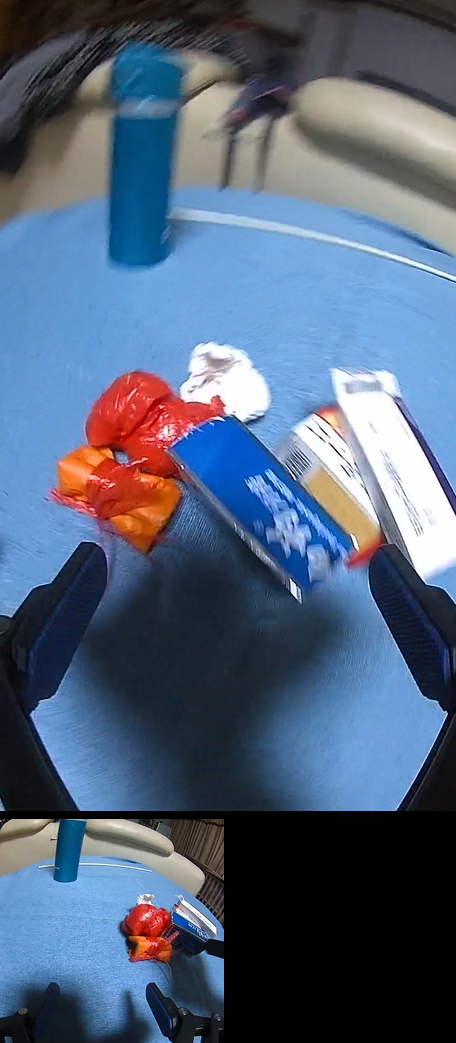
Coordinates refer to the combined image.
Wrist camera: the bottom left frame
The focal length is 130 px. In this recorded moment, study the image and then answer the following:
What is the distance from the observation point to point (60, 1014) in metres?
0.11

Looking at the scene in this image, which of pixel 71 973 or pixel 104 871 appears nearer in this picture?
pixel 71 973

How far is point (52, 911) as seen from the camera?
216 millimetres

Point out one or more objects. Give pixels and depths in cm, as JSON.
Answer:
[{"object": "light blue cloth", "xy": [36, 934], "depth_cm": 17.1}, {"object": "blue bottle", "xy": [70, 841], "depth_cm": 24.4}, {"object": "red bag", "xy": [145, 919], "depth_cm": 19.2}, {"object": "cream sofa", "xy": [124, 837], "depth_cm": 56.5}]

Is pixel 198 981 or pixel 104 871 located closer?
pixel 198 981

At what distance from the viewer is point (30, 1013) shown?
5.7 cm

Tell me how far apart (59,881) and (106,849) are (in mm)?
456

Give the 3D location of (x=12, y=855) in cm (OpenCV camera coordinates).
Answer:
(-54.4, -46.3, 51.2)

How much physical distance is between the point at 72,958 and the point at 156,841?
0.74m

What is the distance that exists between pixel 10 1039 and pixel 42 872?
403 millimetres

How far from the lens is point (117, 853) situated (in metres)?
0.64

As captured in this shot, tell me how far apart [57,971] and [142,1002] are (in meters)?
0.11

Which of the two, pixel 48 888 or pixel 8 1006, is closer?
pixel 8 1006

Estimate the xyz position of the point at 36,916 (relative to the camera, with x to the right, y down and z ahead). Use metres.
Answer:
(-0.124, -0.028, 0.197)

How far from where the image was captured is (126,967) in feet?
0.57

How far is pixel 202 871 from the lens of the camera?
5.627ft

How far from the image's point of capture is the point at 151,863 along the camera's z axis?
691 millimetres

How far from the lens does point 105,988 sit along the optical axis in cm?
14.3
